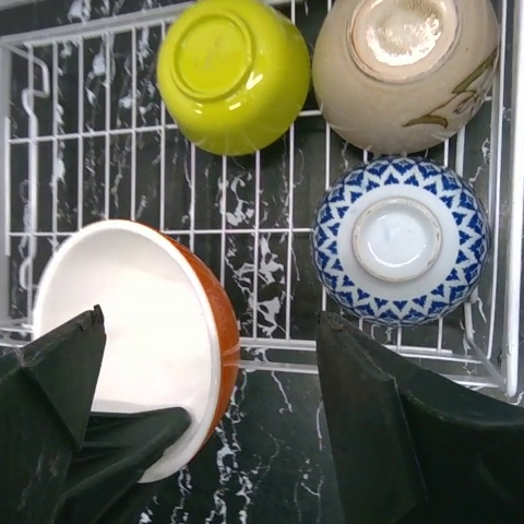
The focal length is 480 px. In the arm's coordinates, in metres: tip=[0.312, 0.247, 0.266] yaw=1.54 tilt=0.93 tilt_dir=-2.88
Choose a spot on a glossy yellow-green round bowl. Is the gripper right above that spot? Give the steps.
Glossy yellow-green round bowl: at (233, 57)
Spot straight below the gripper: (331, 287)
Gap right in the picture ≈ -0.046 m
Gap up in the picture ≈ 0.153 m
Picture right, in the arm's axes = (cos(yaw), sin(yaw)) = (cos(1.54), sin(1.54)) = (0.031, 1.000)
Picture up, in the arm's axes = (-sin(yaw), cos(yaw)) = (-1.000, 0.031)
Move = gap right × picture right + gap up × picture up = -0.046 × (0.031, 1.000) + 0.153 × (-1.000, 0.031) = (-0.154, -0.041) m
Goal = tip + move = (0.312, 0.247) + (-0.154, -0.041) = (0.158, 0.206) m
Length of the move = √((-0.154)² + (-0.041)²) = 0.159 m
Lined up (within 0.02 m)? 0.159 ≥ 0.02, so no
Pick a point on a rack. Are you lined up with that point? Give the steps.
Rack: at (46, 147)
Spot straight below the gripper: (331, 287)
Gap right in the picture ≈ -0.277 m
Gap up in the picture ≈ 0.138 m
Picture right, in the arm's axes = (cos(yaw), sin(yaw)) = (cos(1.54), sin(1.54)) = (0.031, 1.000)
Picture up, in the arm's axes = (-sin(yaw), cos(yaw)) = (-1.000, 0.031)
Move = gap right × picture right + gap up × picture up = -0.277 × (0.031, 1.000) + 0.138 × (-1.000, 0.031) = (-0.147, -0.273) m
Goal = tip + move = (0.312, 0.247) + (-0.147, -0.273) = (0.165, -0.026) m
Length of the move = √((-0.147)² + (-0.273)²) = 0.310 m
Lined up (within 0.02 m)? 0.310 ≥ 0.02, so no
